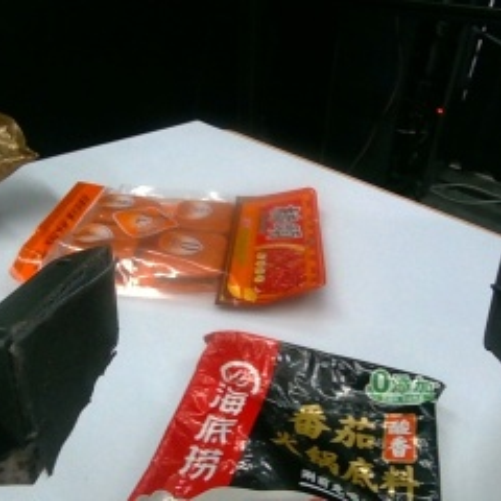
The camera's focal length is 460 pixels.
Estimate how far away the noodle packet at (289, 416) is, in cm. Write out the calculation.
Physical size ≈ 14.6 cm
Edges: (174, 416), (435, 416)
Size in the image = 435 − 174 = 261 px
Distance from the camera = focal length × physical size ÷ size in the image = 460 × 14.6 ÷ 261 = 25.7 cm
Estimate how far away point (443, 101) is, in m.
1.54
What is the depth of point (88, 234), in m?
0.40
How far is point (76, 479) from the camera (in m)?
0.24
